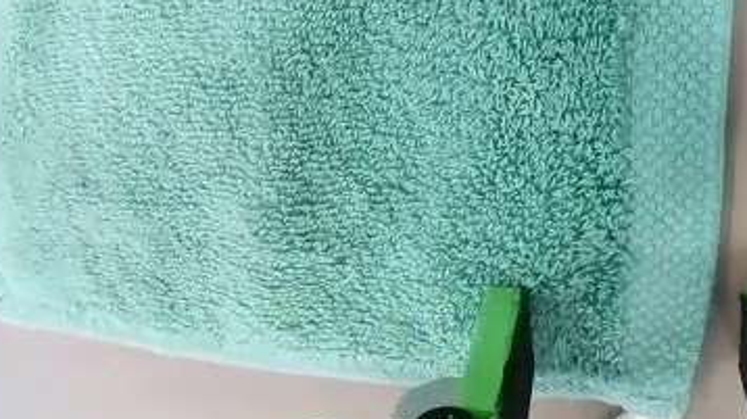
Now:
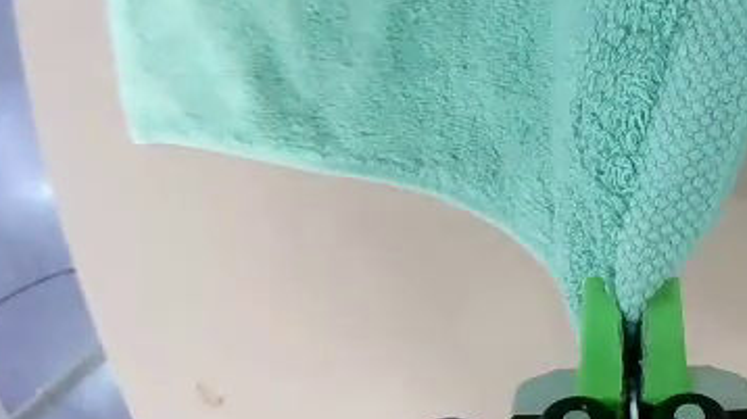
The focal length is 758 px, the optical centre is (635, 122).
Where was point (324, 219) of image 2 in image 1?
[24, 373]
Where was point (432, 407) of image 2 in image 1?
out of view
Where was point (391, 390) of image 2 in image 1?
out of view
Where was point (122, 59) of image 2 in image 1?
out of view
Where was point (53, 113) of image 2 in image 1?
out of view
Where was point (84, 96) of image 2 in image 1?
out of view
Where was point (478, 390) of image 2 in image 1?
out of view
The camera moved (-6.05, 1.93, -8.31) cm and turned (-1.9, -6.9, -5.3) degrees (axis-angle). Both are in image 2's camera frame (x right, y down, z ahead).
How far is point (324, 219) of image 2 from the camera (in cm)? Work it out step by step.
Same point in image 1: (24, 373)
Lens distortion: too large to triangulate
Depth ≈ 29.6 cm
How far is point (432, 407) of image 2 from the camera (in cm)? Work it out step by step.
Same point in image 1: out of view, so can't triangulate
Depth ≈ 31.9 cm
